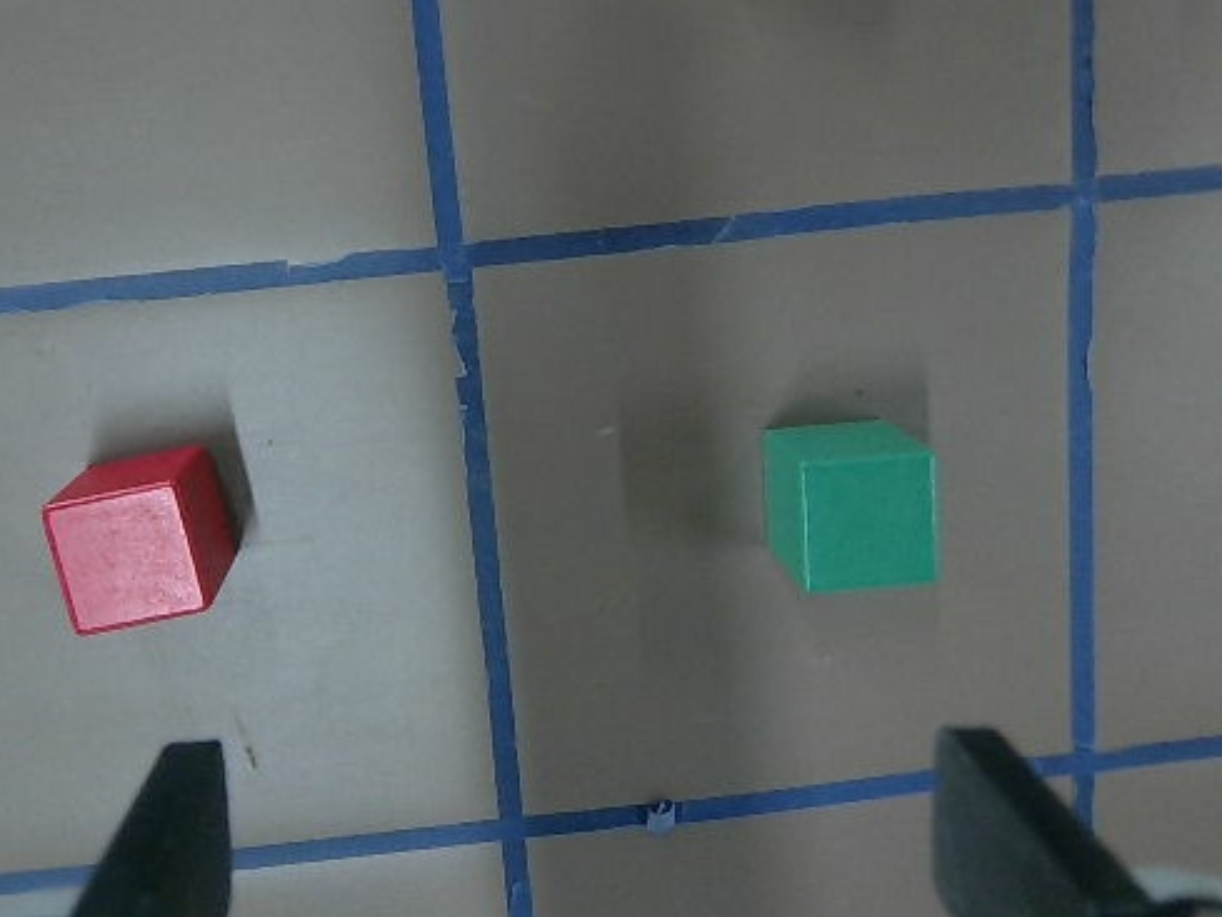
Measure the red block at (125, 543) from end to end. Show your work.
True size ≈ 6.6 cm
Opposite edges: (54, 559), (230, 520)
Size in the image = √((230 − 54)² + (559 − 520)²) = 180 px
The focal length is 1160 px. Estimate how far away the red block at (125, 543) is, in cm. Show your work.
Distance = focal length × true size / size in the image = 1160 × 6.6 / 180 = 42.5 cm
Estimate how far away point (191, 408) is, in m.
0.446
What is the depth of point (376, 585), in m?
0.461
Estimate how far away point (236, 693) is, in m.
0.467
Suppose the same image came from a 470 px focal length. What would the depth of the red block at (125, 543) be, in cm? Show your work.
Distance = focal length × true size / size in the image = 470 × 6.6 / 180 = 17.2 cm
